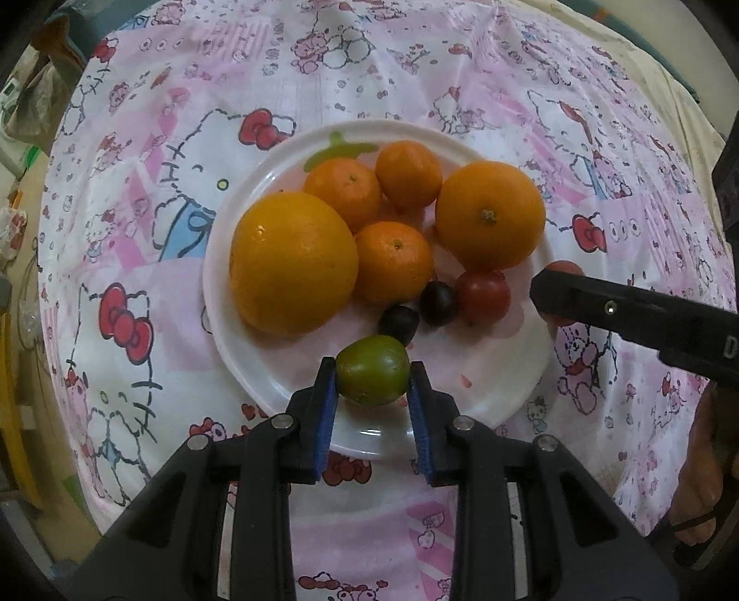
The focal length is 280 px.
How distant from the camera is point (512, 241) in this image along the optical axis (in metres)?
0.128

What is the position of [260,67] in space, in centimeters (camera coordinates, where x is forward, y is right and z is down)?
(18.6, -10.3, -21.4)

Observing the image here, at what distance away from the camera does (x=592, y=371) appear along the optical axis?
14.4cm

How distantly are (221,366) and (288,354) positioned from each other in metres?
0.035

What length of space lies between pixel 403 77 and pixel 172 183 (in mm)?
210

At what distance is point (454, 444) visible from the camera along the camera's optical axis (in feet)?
0.231

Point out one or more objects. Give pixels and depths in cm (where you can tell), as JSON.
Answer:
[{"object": "small red tomato", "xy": [483, 295], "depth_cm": 13.9}, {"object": "sandal", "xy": [704, 519]}, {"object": "cloth", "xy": [139, 231], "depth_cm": 12.5}, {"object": "green fruit", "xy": [371, 376], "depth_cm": 10.4}, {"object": "white plate", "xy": [239, 352], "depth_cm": 11.6}]

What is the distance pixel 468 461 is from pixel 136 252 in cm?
18.5

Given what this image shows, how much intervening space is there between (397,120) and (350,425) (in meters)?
0.183

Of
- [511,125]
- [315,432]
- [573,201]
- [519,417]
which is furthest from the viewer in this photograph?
[511,125]

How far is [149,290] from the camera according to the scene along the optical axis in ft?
0.398

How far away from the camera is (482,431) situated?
70 mm

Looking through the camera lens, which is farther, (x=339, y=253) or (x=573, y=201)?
(x=573, y=201)

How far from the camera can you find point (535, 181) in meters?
0.180

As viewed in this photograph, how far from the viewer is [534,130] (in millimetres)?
194

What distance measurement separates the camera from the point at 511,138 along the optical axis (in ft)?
0.629

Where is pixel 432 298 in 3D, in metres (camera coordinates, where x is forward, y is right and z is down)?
(0.143, 0.031, 0.001)

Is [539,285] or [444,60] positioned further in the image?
[444,60]
